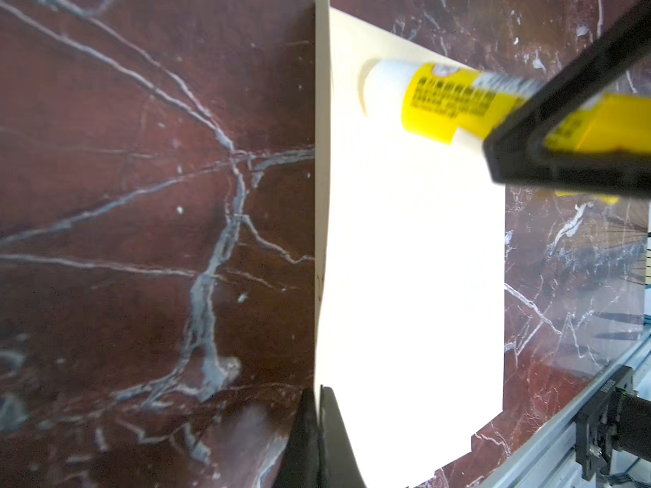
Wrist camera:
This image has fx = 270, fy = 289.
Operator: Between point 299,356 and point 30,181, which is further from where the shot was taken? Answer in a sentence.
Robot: For point 30,181 versus point 299,356, the deeper object is point 299,356.
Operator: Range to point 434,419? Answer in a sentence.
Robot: From the lens, point 434,419 is about 0.168m away.
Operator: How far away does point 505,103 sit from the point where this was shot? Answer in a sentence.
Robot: The z-distance from the camera to point 505,103 is 0.087m.
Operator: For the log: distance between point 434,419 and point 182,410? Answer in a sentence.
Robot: The Euclidean distance from point 434,419 to point 182,410 measures 0.146m.
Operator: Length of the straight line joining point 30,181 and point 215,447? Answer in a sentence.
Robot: The distance from point 30,181 to point 215,447 is 0.097m.
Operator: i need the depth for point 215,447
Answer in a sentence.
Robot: The depth of point 215,447 is 0.098m.
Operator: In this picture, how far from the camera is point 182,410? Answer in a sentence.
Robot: From the lens, point 182,410 is about 0.091m away.
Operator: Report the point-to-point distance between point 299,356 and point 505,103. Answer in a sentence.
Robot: The 3D distance between point 299,356 and point 505,103 comes to 0.113m.
